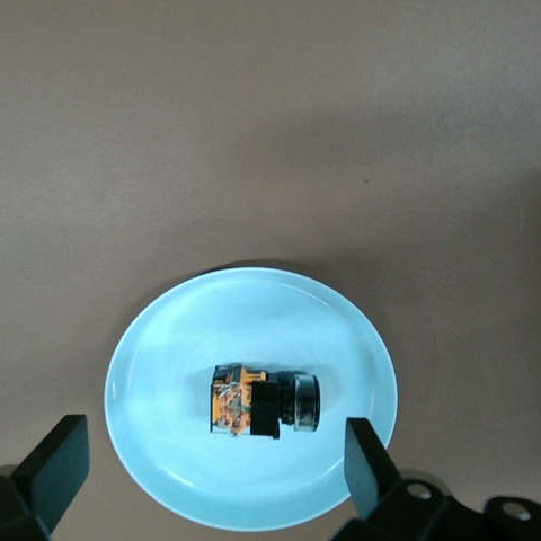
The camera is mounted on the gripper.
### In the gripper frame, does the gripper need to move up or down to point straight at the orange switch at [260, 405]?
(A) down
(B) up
(A) down

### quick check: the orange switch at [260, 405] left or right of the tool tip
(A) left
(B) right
(B) right

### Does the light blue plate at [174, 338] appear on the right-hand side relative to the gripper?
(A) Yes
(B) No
(B) No

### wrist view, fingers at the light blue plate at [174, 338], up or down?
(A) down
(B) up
(B) up

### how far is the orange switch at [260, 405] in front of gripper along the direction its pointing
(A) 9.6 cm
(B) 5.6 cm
(A) 9.6 cm

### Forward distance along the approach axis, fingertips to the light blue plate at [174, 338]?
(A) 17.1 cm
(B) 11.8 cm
(B) 11.8 cm

